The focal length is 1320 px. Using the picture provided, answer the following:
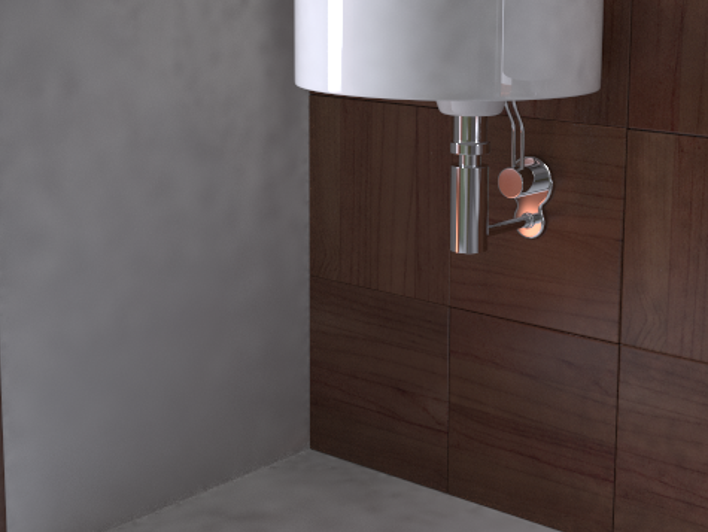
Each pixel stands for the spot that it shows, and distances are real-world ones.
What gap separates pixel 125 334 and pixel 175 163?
27cm

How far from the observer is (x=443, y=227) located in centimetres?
211

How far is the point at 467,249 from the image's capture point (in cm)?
185

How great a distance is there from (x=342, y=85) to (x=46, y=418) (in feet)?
2.28

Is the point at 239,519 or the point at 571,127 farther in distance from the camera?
the point at 239,519

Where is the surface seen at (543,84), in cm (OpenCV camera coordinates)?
(23, -22, 161)

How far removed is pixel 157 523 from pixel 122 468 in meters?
0.10

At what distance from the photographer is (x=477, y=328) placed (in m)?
2.09

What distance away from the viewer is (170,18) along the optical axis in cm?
201

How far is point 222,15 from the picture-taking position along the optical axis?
6.85ft

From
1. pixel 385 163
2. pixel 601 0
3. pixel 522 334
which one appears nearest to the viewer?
pixel 601 0

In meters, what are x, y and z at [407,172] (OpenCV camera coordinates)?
(0.09, -0.15, 2.14)

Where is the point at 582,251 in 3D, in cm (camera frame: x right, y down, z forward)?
(34, -2, 193)

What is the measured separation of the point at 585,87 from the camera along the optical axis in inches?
65.5

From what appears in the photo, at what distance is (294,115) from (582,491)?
2.55 feet

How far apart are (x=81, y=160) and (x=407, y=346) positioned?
0.62m

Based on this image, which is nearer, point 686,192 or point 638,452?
point 686,192

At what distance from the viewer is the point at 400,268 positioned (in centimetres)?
218

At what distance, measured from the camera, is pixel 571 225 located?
6.35 ft

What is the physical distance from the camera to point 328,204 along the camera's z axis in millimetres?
2270

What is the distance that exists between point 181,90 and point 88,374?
0.45 metres

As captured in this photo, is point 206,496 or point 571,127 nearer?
point 571,127

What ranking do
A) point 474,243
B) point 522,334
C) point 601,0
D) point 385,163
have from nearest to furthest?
point 601,0 < point 474,243 < point 522,334 < point 385,163
